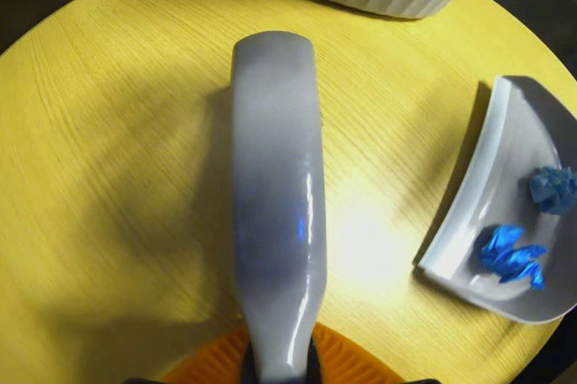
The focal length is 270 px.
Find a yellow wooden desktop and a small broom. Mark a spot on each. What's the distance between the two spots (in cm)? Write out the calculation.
Yellow wooden desktop: pixel (84, 175), depth ≈ 14.8 cm
Small broom: pixel (278, 192), depth ≈ 9.0 cm
Gap across the image ≈ 13.8 cm
Depth gap = 14.8 - 9.0 = 5.8 cm
Distance = √(gap across the image² + depth gap²) = √(13.8² + 5.8²) = 15.0 cm
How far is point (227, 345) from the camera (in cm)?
10.7
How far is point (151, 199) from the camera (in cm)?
15.1
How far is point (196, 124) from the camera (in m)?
0.153
